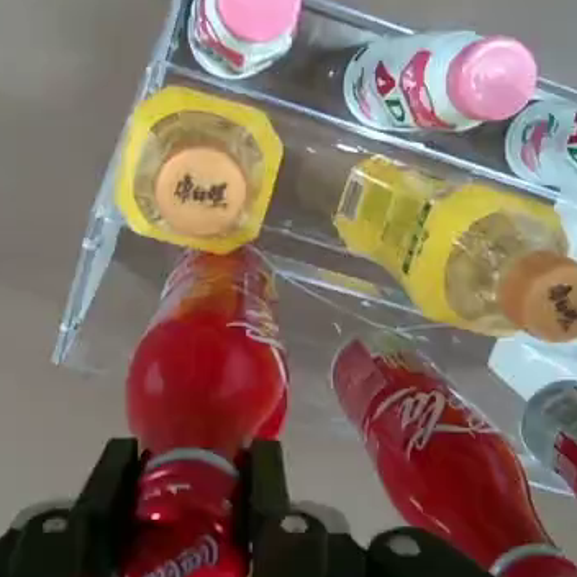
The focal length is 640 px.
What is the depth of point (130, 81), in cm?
48.8
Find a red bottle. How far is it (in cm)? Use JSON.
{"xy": [205, 372], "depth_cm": 17.7}
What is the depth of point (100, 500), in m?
0.12
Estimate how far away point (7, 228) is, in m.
0.51
